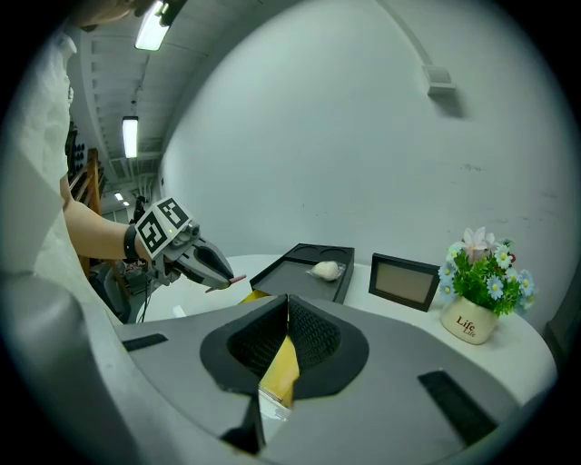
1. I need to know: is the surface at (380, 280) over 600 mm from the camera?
no
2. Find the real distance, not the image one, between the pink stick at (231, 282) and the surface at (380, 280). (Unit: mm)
about 332 mm
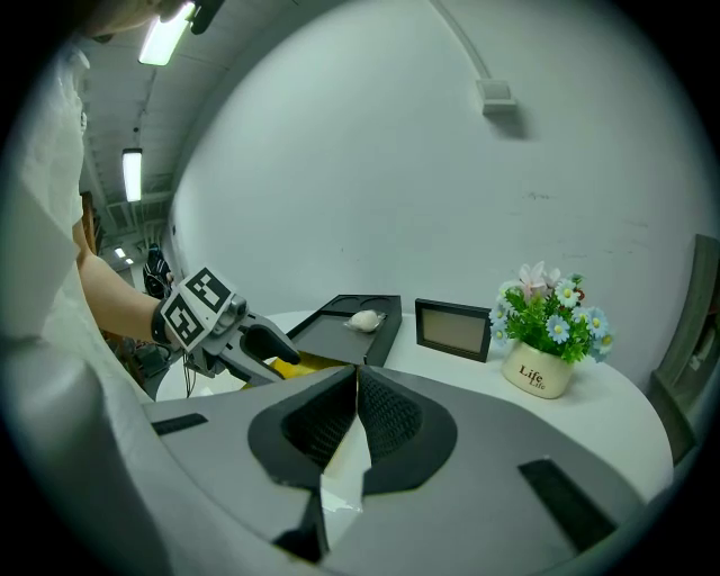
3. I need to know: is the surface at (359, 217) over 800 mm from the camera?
no
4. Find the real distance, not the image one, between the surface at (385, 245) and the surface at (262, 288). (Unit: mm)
about 755 mm
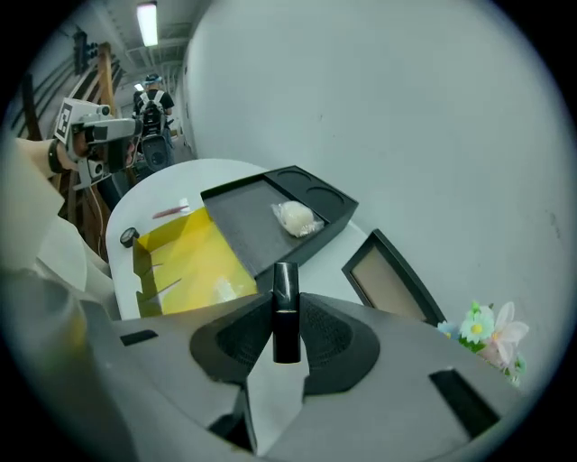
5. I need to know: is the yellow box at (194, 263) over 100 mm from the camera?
yes
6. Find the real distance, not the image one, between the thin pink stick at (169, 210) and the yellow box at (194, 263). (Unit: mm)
about 196 mm
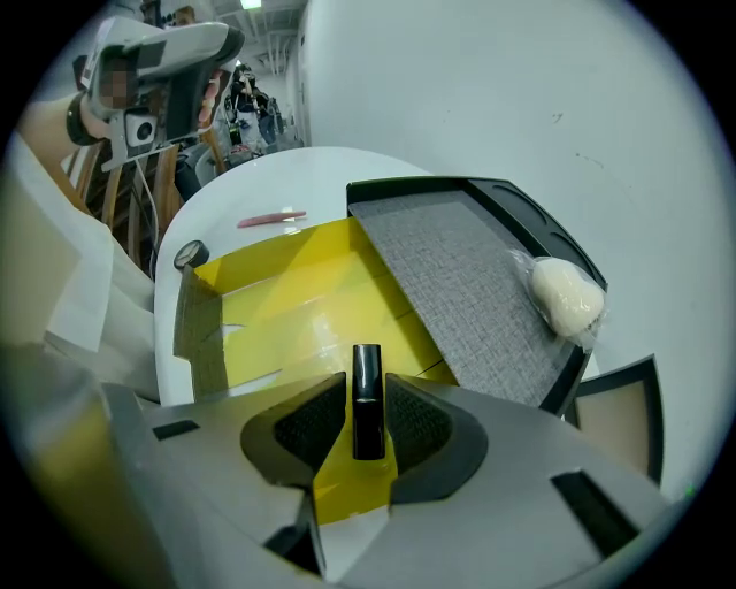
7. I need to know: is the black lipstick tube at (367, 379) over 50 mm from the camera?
yes
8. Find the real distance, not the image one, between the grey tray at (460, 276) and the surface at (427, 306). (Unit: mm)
about 37 mm
